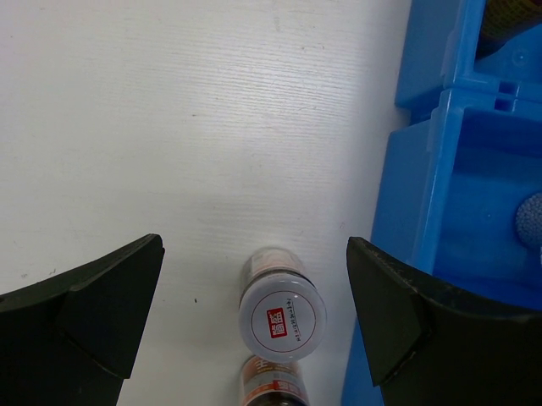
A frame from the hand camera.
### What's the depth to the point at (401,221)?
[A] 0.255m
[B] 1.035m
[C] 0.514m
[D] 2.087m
A

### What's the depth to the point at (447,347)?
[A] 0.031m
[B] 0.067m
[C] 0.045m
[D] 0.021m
B

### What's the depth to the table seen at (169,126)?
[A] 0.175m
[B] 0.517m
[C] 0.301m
C

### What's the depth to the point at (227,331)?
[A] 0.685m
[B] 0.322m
B

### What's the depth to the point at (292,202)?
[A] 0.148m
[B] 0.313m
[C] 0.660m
B

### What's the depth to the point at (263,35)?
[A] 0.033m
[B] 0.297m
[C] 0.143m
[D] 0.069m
B

